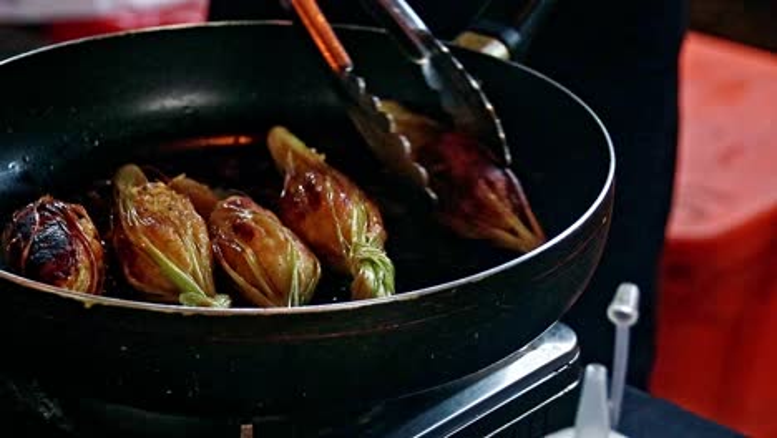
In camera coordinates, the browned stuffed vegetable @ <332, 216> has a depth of 80 centimeters.
